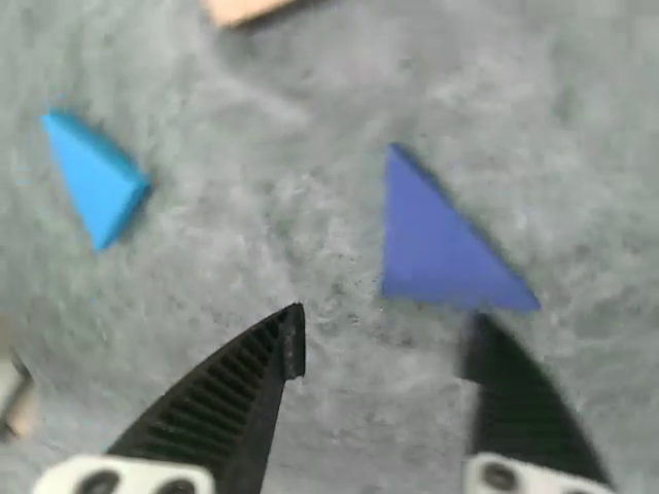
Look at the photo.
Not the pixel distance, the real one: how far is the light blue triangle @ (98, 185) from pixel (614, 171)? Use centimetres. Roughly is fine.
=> 15
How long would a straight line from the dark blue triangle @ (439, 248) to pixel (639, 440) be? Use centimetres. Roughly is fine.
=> 11
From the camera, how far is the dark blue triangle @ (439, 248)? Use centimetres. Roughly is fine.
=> 14
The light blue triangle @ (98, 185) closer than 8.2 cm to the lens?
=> no
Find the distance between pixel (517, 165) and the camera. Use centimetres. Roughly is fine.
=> 13
